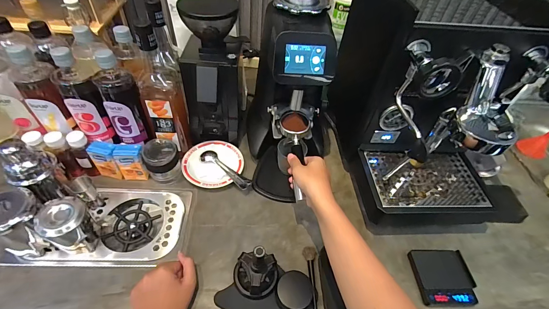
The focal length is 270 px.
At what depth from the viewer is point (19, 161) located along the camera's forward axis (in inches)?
18.65

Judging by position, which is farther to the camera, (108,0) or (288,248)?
(108,0)

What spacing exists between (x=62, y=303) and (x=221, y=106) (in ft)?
1.525

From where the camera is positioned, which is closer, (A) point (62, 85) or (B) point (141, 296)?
(B) point (141, 296)

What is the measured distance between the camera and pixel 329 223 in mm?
427

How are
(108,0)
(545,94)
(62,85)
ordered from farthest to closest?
(108,0) > (62,85) > (545,94)

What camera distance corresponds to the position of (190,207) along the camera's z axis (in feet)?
1.933

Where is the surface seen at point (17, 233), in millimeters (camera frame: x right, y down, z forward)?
(-448, 137, 470)

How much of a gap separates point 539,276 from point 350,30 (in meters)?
0.661

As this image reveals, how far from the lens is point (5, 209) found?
0.458m

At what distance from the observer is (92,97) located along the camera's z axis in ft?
1.728

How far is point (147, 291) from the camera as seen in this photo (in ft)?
1.394

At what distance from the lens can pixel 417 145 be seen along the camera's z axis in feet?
1.463

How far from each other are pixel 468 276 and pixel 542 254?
220 millimetres

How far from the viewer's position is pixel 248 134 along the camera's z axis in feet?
2.264

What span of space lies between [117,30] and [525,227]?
979 mm

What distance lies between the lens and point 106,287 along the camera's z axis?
47.5cm

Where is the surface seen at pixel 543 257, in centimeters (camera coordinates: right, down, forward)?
(57.5, 22.0, 57.8)

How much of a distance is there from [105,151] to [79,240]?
180mm

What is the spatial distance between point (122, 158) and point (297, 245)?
1.345 ft

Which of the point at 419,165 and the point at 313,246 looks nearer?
the point at 313,246

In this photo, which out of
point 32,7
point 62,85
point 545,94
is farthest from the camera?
point 32,7

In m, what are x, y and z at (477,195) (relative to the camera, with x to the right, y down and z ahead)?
(0.416, 0.084, 0.555)
